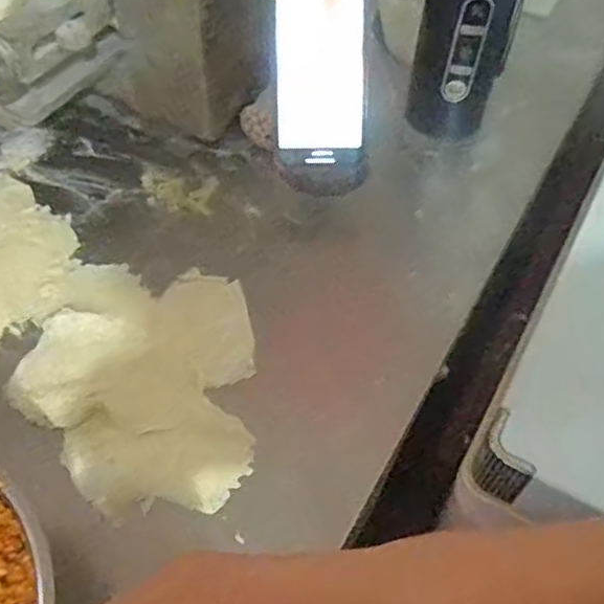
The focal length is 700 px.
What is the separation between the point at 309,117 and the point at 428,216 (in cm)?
13.2

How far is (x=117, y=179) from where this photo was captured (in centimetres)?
61.5

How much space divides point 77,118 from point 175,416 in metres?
0.345

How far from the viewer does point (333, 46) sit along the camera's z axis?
54.3 cm

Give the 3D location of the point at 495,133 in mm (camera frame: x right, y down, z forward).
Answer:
(183, -159, 660)

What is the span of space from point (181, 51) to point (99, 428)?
0.980ft

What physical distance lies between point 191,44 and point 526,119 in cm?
32.6

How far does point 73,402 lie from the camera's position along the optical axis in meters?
0.477

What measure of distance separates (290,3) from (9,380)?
348mm

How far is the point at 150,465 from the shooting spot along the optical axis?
1.500ft

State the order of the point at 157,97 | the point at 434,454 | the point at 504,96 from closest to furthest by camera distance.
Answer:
the point at 434,454
the point at 157,97
the point at 504,96

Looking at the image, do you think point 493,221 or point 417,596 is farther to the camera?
point 493,221

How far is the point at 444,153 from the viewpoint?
2.117 ft

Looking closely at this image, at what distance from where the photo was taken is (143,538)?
1.451ft

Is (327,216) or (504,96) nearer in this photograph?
(327,216)

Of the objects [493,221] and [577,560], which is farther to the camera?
[493,221]

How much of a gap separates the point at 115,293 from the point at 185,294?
2.10 inches

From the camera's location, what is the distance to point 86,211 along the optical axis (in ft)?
1.948

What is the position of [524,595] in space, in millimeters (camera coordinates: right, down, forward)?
(79, 104, 248)

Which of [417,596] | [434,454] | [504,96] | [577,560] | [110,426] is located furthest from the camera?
[504,96]

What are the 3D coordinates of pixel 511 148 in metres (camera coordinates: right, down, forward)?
(0.193, -0.142, 0.646)

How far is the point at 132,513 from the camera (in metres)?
0.446

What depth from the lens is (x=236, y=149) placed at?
0.644 metres
